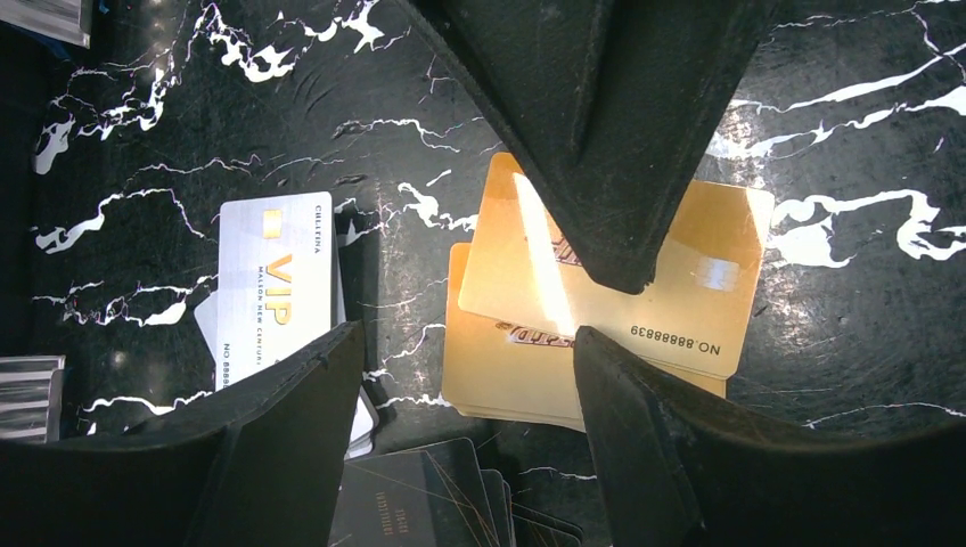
the card at column 276, row 307 offset from gripper (L/R) (m; use signs: + is left): 0.074
fingers to the card at column 276, row 307 forward along the tool axis (m): 0.030
